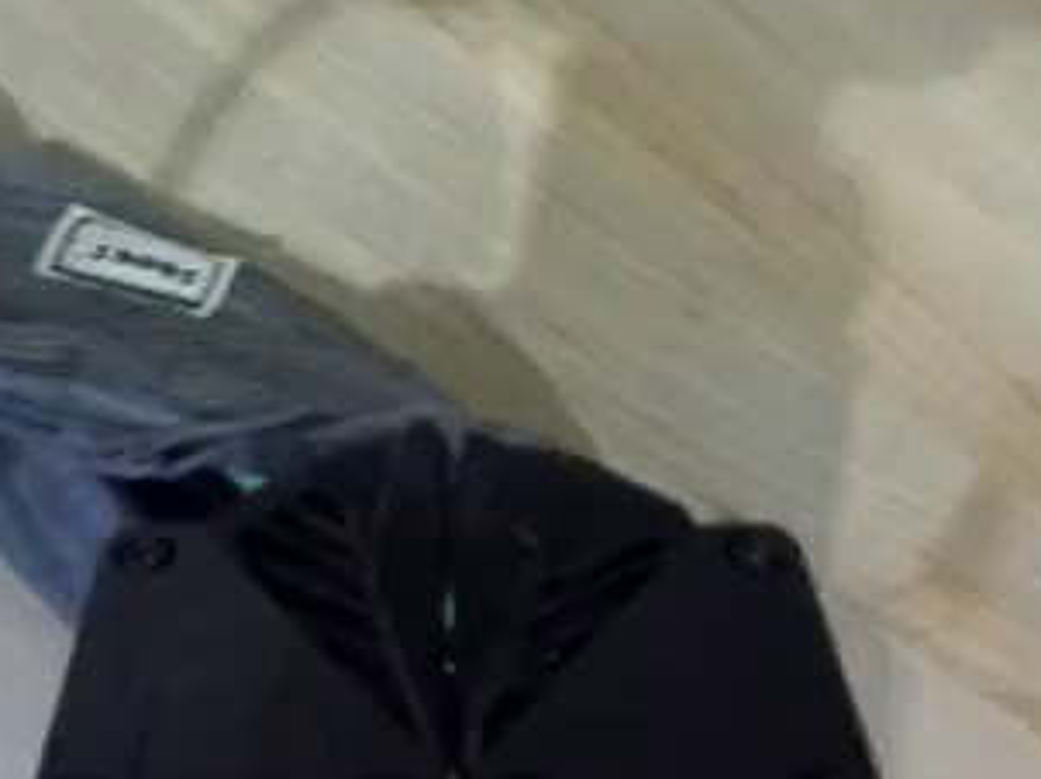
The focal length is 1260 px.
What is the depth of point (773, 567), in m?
0.162
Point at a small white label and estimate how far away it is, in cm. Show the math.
Location: (108, 253)
Endpoints: (49, 237), (229, 284)
Apparent size = √((229 - 49)² + (284 - 237)²) = 186 px
True size ≈ 3.8 cm
Depth = focal length × true size / apparent size = 1260 × 3.8 / 186 = 25.7 cm
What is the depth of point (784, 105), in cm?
28.2
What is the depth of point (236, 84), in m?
0.288
